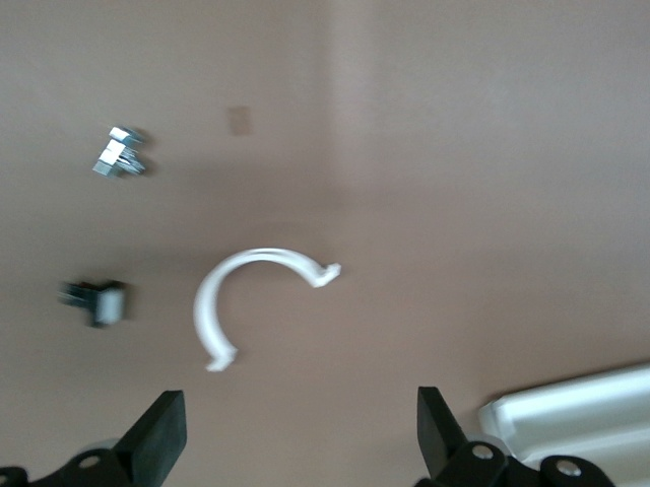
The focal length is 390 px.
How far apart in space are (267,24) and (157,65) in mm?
122

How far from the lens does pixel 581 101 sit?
40.9 centimetres

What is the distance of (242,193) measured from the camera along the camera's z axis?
443mm

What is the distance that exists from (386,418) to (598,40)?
49.7 cm

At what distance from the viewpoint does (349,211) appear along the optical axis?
1.466ft

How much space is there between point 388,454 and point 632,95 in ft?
1.704

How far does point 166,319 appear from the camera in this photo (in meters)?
0.490

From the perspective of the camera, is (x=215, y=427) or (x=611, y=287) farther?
(x=215, y=427)

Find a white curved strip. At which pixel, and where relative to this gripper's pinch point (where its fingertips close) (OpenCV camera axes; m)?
(259, 257), offset (-0.069, -0.052, 0.290)

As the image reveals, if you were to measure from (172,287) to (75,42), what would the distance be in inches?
11.04

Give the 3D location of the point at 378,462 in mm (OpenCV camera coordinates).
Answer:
(70, 300, 546)

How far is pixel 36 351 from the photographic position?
0.508m

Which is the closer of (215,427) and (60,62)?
(60,62)

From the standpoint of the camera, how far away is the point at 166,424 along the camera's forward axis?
0.132 meters

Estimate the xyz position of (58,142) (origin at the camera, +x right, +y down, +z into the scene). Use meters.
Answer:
(-0.299, -0.117, 0.432)

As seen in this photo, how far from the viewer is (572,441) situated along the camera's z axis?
0.449 metres

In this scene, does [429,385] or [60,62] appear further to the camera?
[429,385]

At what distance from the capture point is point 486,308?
477 millimetres
